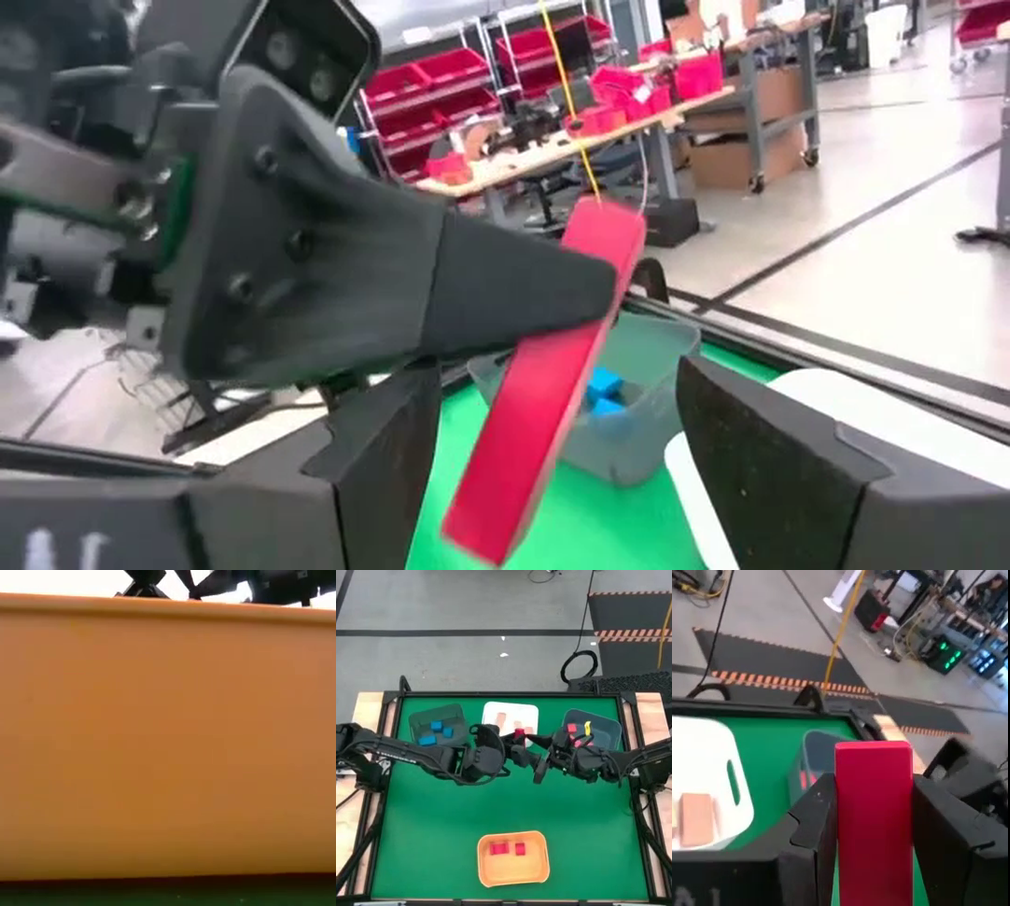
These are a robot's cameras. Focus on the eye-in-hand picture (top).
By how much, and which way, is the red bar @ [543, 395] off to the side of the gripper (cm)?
About 0.3 cm left.
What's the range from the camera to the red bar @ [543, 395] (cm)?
It's about 10.5 cm away.
